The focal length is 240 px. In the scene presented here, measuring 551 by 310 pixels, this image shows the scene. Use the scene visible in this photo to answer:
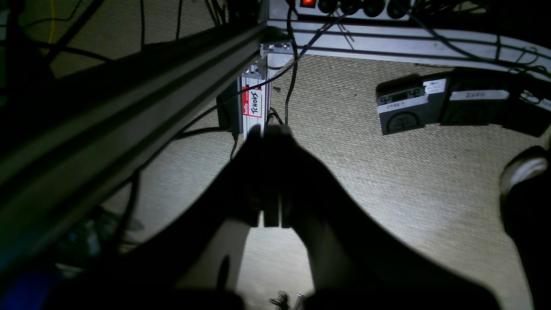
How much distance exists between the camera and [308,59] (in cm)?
54.4
